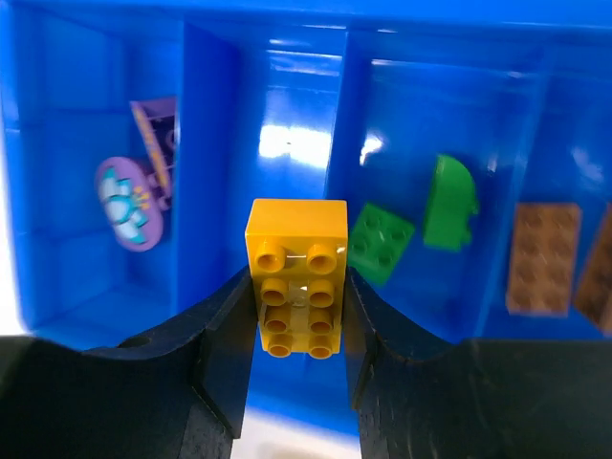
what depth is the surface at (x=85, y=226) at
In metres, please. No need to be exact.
0.24 metres
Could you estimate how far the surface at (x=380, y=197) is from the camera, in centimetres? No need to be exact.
23 centimetres
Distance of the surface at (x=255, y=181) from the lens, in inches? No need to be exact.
10 inches
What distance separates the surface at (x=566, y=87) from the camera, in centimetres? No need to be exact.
19 centimetres
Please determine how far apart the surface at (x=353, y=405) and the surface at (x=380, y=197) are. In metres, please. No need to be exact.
0.14 metres
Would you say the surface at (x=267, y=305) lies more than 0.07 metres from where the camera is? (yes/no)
yes
